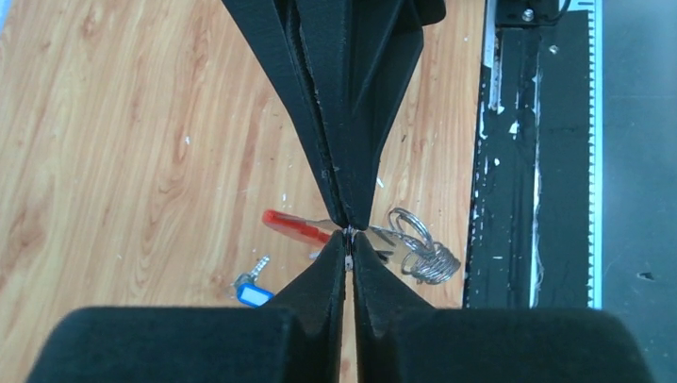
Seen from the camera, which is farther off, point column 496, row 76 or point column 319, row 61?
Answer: point column 496, row 76
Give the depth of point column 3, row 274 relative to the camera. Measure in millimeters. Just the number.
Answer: 531
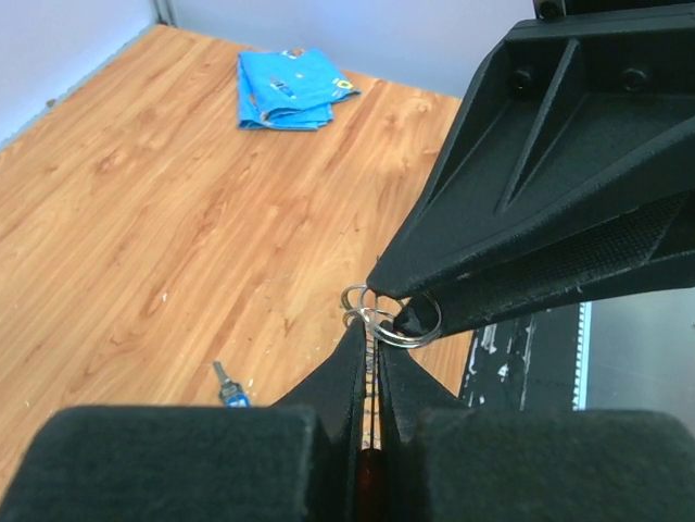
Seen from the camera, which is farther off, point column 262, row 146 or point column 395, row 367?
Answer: point column 262, row 146
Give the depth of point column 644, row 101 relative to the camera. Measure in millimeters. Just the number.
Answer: 106
